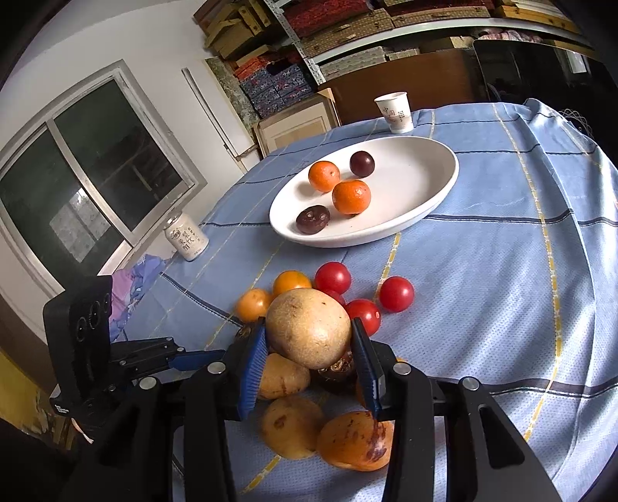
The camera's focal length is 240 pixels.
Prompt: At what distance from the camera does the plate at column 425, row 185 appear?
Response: ~25.7 centimeters

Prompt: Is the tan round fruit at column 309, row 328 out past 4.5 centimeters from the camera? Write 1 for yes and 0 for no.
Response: 1

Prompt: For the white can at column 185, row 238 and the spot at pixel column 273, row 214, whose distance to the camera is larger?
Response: the white can at column 185, row 238

